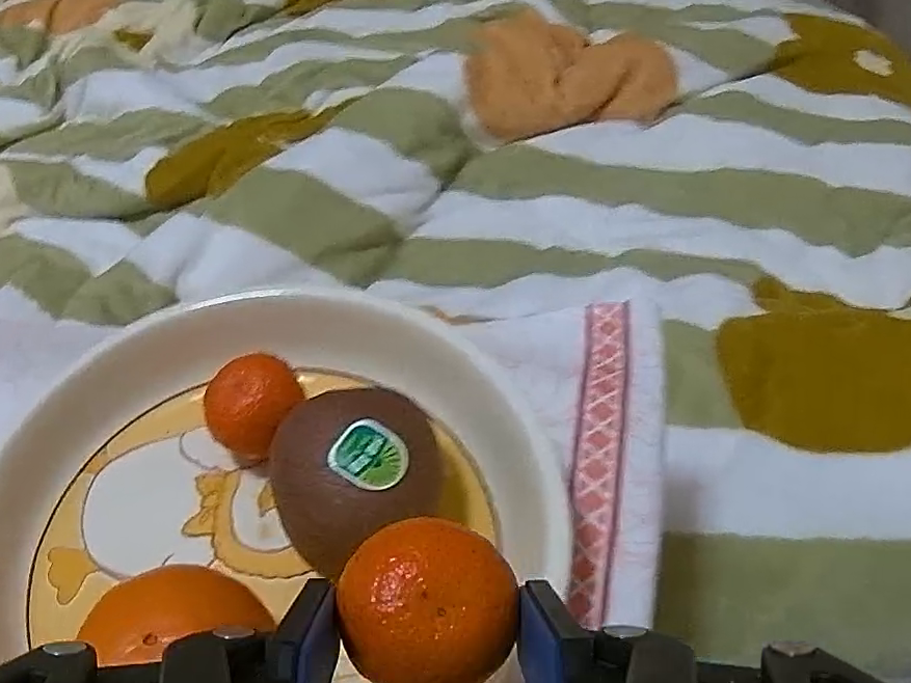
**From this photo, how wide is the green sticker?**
21 millimetres

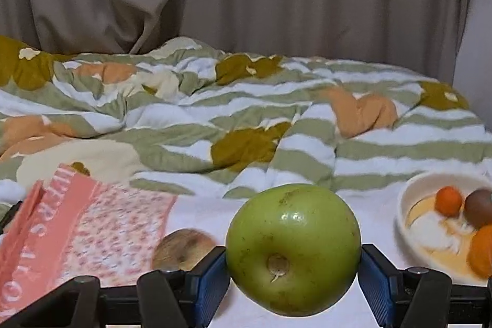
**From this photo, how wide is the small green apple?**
47 millimetres

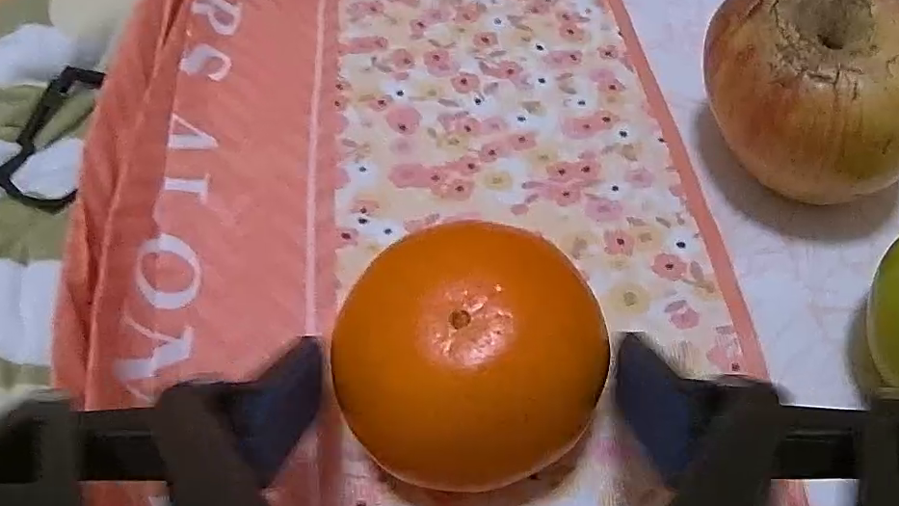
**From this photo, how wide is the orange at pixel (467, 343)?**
54 millimetres

